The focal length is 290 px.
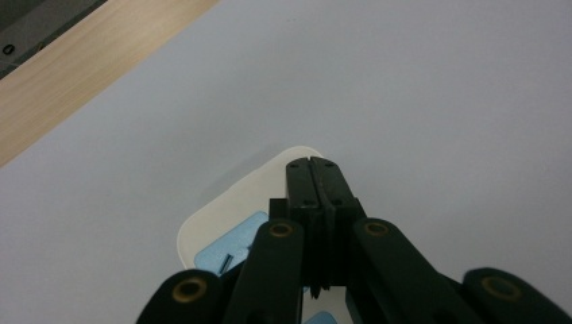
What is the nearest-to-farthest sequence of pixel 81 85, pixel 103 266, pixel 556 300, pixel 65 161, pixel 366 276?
pixel 366 276
pixel 556 300
pixel 103 266
pixel 65 161
pixel 81 85

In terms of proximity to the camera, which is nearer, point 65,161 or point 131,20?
point 65,161

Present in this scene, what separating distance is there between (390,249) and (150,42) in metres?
0.234

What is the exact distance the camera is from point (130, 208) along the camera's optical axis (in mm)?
161

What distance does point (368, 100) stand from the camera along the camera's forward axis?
0.511 ft

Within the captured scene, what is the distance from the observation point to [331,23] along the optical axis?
174 mm

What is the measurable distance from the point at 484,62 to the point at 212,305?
0.172 meters

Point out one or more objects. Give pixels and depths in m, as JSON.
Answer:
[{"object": "blue socket cover", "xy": [232, 250], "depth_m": 0.114}, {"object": "strip", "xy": [223, 223], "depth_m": 0.118}]

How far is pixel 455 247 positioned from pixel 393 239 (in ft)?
0.267

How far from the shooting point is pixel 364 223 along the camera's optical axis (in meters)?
0.075

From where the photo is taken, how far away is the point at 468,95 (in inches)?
5.82

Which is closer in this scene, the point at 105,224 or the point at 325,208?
the point at 325,208

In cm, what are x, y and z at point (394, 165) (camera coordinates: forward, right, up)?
(14.4, 5.3, -0.2)

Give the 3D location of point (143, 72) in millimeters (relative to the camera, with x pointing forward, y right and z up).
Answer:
(187, -92, 58)

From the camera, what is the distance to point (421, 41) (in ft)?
0.529

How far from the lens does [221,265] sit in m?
0.113

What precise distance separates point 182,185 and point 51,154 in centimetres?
9.4

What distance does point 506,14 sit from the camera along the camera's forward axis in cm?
15.8
